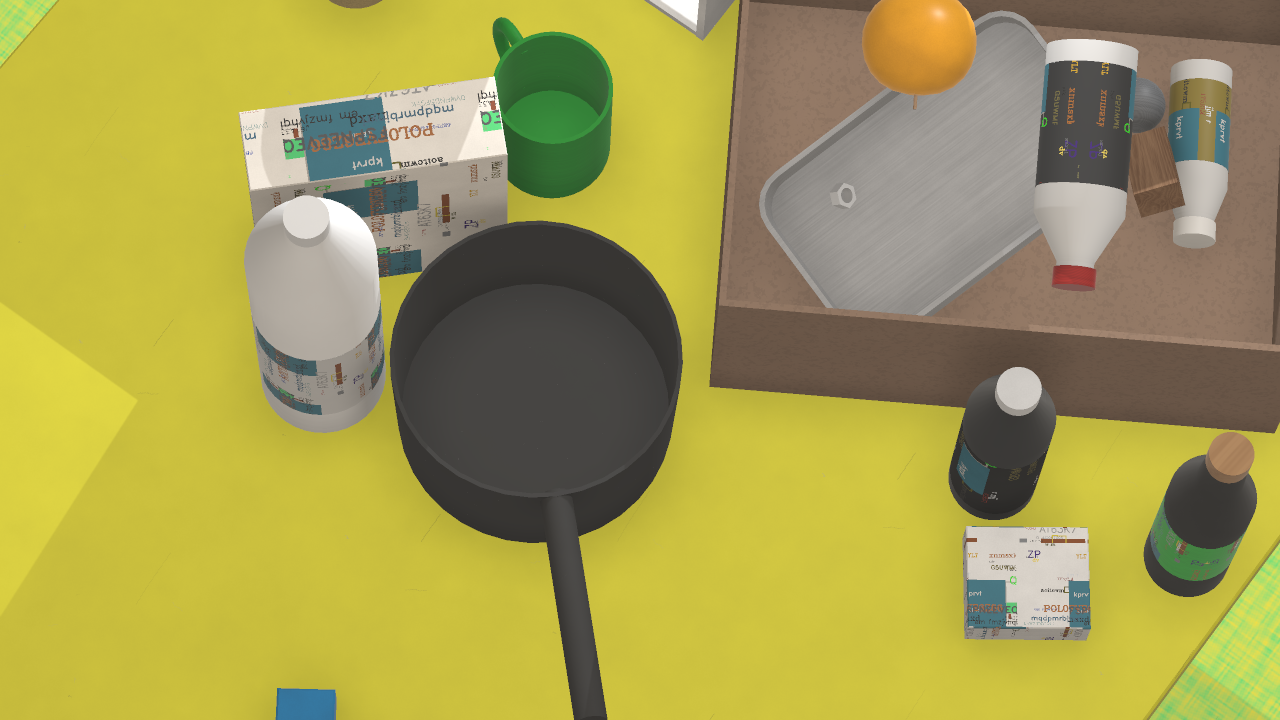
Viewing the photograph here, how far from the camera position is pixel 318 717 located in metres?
3.375

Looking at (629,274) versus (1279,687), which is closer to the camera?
(629,274)

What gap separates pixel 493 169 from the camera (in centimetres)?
334.8

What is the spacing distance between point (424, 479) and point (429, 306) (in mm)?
122

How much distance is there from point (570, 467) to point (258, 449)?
21.9cm

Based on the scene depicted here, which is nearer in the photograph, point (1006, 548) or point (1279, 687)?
point (1006, 548)

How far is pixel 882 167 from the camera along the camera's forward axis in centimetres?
350.1

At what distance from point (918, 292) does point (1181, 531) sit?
28.6 centimetres

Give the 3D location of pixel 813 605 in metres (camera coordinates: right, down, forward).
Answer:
(0.121, 0.171, 3.440)

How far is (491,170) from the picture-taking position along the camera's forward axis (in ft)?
10.988

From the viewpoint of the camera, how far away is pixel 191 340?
11.460 ft

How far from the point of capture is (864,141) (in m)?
3.503

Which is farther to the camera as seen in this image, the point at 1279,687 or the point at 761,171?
the point at 1279,687

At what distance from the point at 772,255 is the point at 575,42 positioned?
0.211 m

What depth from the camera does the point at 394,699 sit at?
3.411m

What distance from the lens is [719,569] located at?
135.72 inches

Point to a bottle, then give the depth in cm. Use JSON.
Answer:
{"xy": [316, 313], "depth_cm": 324.9}

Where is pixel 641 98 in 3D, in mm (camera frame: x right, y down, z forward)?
(1, -188, 3562)
